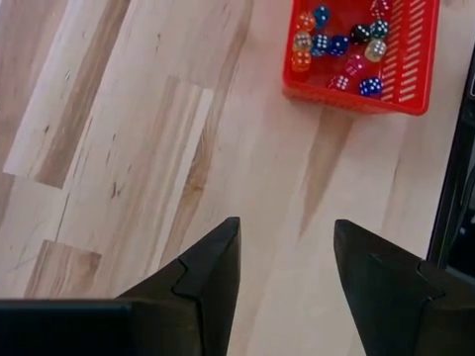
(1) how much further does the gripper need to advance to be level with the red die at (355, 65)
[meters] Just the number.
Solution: 0.198
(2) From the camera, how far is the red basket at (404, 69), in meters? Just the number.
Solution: 0.264
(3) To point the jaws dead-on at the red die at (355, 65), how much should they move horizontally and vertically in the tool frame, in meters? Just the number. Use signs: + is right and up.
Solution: (+0.074, +0.054)
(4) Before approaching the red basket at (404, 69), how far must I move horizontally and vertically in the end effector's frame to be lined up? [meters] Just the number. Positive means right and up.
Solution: (+0.111, +0.052)
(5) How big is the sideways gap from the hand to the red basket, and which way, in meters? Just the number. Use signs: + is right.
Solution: +0.111
